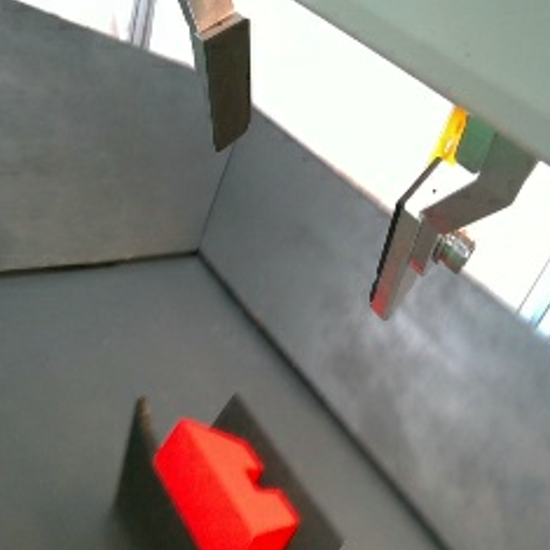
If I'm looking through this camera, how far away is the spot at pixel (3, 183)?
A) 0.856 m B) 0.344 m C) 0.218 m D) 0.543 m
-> B) 0.344 m
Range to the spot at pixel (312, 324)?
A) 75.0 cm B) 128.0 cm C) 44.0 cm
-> C) 44.0 cm
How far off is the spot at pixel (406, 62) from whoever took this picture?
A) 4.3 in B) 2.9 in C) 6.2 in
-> B) 2.9 in
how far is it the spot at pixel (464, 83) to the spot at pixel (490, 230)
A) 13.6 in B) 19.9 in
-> B) 19.9 in
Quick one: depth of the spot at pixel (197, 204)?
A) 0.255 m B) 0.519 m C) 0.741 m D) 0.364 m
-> B) 0.519 m
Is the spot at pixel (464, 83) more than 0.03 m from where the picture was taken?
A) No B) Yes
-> B) Yes
